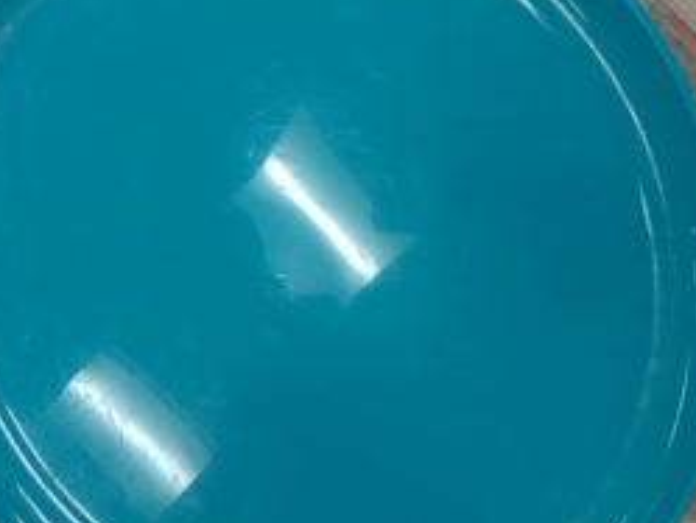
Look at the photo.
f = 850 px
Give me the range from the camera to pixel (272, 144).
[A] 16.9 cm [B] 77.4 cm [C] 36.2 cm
[A]
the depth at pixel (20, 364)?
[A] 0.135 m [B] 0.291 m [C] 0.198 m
[C]
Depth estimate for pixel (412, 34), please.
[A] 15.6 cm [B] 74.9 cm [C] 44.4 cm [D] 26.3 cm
[A]
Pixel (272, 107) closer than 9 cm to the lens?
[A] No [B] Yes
[A]
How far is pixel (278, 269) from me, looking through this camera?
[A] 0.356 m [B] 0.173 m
[B]
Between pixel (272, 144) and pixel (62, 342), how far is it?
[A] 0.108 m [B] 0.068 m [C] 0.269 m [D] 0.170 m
[B]
